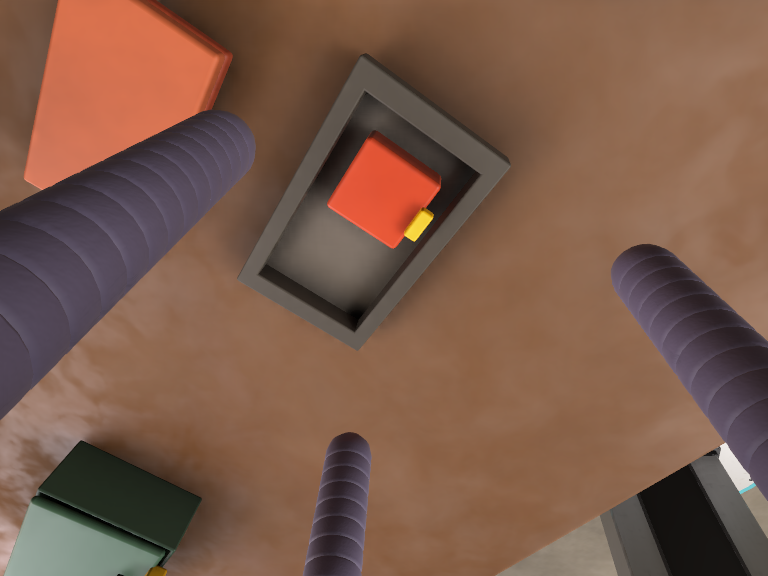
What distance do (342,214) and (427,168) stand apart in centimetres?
4.1

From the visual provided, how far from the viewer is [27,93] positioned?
210 mm

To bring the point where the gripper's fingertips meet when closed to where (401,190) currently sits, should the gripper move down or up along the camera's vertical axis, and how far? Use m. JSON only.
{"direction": "up", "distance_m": 0.044}

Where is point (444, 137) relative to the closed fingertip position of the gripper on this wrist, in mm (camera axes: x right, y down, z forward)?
(17, -63, 38)

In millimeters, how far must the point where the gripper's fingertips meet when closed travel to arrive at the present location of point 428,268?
91

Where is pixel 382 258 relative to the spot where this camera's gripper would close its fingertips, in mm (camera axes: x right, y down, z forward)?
(-7, -18, 82)

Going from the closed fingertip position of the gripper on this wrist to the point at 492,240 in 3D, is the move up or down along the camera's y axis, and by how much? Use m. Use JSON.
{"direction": "up", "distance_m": 0.026}

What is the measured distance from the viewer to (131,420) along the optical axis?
31.9 cm

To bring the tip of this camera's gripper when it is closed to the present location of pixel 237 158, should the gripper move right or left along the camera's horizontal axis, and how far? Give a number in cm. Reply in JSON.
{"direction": "left", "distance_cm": 3.8}

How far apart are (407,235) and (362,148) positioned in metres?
0.040

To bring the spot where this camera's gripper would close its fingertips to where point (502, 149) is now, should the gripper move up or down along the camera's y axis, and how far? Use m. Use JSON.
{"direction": "up", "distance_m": 0.063}

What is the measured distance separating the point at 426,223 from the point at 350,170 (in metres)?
0.038

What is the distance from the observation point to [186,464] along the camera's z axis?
0.337 metres

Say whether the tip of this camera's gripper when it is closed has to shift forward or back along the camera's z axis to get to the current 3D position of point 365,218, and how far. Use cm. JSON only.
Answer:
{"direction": "forward", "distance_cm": 5.5}

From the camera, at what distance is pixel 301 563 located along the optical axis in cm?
38.7

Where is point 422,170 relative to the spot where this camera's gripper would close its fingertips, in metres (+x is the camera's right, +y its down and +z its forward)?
(0.009, -0.052, 0.045)

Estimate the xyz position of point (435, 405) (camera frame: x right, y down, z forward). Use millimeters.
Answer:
(31, 71, 276)

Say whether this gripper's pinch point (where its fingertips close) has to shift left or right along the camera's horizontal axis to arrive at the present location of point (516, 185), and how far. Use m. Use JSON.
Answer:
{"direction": "right", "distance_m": 0.053}

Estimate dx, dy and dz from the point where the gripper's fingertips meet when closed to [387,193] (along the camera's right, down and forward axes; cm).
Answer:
(-0.5, -4.3, 4.9)

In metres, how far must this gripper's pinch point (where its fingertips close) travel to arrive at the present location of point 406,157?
0.073
